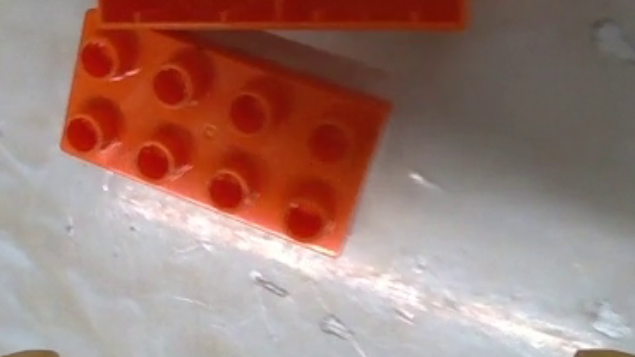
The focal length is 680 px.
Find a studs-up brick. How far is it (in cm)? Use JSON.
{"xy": [237, 134], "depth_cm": 12.7}
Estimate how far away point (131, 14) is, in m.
0.120
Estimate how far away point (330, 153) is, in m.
0.125
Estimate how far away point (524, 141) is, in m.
0.129
